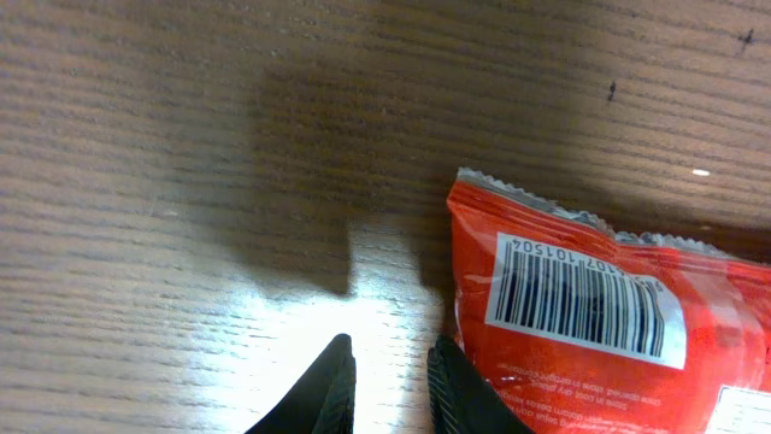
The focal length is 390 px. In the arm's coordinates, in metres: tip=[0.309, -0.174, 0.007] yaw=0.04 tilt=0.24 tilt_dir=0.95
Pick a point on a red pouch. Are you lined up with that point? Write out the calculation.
Red pouch: at (614, 321)
Going straight down, the gripper lands at: (376, 318)
Offset right in the picture ≈ 0.049 m
Offset up in the picture ≈ 0.014 m
Picture right, in the arm's axes = (cos(yaw), sin(yaw)) = (cos(0.04), sin(0.04)) = (0.999, 0.040)
Picture up, in the arm's axes = (-sin(yaw), cos(yaw)) = (-0.040, 0.999)
Move = offset right · picture right + offset up · picture up = 0.049 · (0.999, 0.040) + 0.014 · (-0.040, 0.999) = (0.048, 0.016) m
Target = tip + move = (0.309, -0.174) + (0.048, 0.016) = (0.357, -0.158) m
Distance to move = √(0.048² + 0.016²) = 0.051 m
Lined up (within 0.02 m)? 0.051 ≥ 0.02, so no
